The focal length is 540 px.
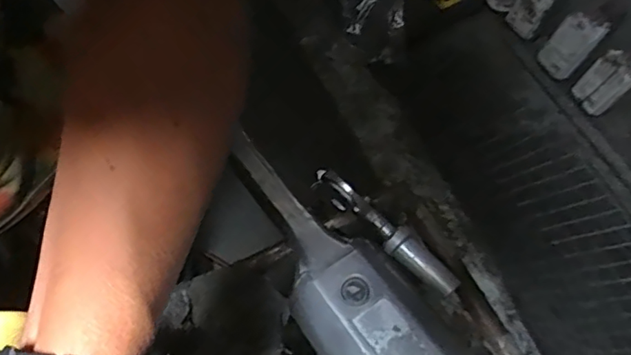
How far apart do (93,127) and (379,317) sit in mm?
268

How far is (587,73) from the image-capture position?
1286 millimetres

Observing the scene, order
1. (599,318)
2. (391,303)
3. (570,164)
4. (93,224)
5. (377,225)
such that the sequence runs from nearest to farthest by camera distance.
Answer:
(93,224)
(391,303)
(377,225)
(599,318)
(570,164)

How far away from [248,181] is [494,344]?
246 millimetres

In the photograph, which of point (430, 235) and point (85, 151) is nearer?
point (85, 151)

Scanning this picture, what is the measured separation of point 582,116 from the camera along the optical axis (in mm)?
1361

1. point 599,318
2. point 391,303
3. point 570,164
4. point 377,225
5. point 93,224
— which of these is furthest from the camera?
point 570,164

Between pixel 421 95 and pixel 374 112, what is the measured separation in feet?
0.488

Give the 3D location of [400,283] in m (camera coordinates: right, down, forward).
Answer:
(0.064, 0.082, 0.432)

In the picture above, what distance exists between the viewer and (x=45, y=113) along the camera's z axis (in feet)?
1.459

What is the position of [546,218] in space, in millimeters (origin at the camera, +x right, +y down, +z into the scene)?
(497, 87, 1238)

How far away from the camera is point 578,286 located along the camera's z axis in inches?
47.88

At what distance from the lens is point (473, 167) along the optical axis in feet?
4.578

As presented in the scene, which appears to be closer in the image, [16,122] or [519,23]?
[16,122]

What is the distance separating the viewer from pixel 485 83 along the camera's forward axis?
1.414 m

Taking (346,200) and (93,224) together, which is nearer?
(93,224)

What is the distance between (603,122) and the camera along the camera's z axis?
133.9 cm

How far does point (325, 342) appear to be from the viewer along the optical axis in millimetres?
416

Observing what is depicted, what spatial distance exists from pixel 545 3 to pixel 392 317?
44.90 inches

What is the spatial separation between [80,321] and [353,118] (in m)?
1.226

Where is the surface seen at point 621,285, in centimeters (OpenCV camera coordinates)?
(63.1, 22.4, 120.8)

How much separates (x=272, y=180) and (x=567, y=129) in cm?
110.2

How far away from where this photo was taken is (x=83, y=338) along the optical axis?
17.8 cm
